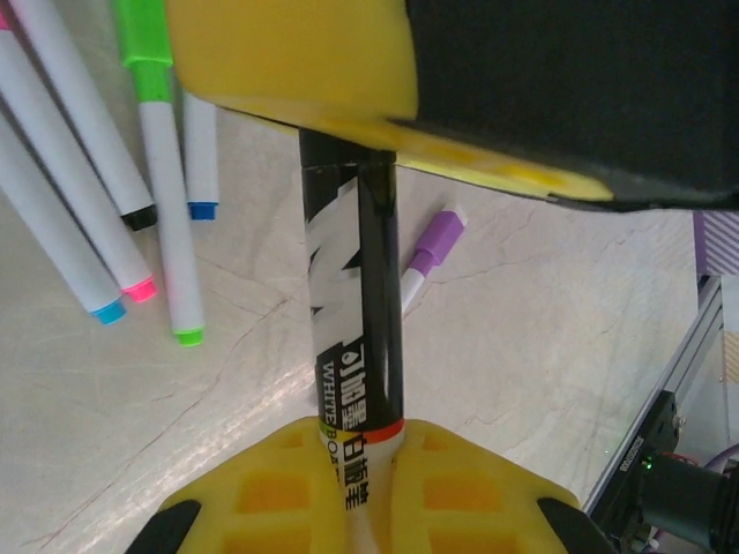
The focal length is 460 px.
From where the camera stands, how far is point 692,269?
19.55 inches

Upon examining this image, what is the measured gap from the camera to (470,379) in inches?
9.75

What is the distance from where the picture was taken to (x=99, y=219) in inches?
4.80

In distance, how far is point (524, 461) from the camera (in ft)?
0.961

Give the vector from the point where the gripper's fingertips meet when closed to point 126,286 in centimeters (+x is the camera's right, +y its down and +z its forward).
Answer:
(-6.8, -3.3, 3.5)

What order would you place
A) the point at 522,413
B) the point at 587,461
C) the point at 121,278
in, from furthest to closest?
1. the point at 587,461
2. the point at 522,413
3. the point at 121,278

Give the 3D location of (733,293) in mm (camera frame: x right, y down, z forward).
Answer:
(480, 20, 580)

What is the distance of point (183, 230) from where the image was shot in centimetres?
13.6

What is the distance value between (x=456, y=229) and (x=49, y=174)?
0.525 ft

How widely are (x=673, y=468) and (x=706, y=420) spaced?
0.264 m

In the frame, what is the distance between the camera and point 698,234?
0.571 m

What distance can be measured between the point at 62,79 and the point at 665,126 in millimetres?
133

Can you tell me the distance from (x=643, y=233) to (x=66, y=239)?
1.401 feet

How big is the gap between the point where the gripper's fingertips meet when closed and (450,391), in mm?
153

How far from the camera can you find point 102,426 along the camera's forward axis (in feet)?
0.436

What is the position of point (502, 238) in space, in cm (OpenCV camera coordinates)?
(7.9, -2.3, 25.7)

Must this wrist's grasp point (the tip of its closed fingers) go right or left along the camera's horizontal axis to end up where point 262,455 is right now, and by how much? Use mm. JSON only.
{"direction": "left", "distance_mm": 18}

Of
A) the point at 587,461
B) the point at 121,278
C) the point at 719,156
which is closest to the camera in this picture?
the point at 719,156

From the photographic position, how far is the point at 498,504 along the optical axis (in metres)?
0.066

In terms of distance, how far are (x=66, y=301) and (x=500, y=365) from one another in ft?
0.721

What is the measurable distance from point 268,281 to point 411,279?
0.068 meters

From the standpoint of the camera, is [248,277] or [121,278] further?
[248,277]

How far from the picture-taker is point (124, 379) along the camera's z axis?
136 mm

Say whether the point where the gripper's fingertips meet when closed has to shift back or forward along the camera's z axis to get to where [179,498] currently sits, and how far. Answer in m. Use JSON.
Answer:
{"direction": "back", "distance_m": 0.029}

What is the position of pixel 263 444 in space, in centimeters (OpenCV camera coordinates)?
(-1.7, 2.9, 7.9)

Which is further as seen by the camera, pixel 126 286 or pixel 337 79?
pixel 126 286

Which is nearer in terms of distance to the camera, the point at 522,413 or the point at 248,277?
the point at 248,277
